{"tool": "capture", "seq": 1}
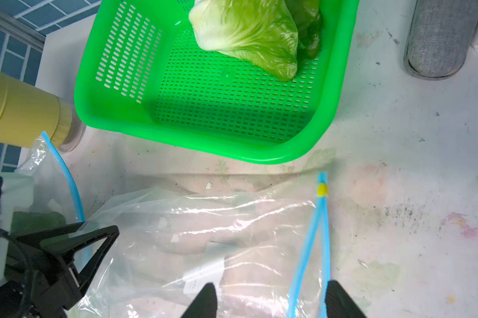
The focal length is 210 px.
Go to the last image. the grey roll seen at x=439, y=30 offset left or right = Right: 179 millimeters
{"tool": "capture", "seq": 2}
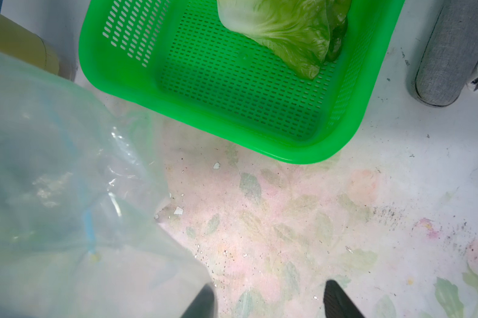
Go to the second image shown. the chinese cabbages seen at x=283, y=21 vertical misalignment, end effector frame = Up: 129 millimeters
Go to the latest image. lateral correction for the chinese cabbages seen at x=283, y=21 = Right: 18 millimeters
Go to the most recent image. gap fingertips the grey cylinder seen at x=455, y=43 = 339 millimeters
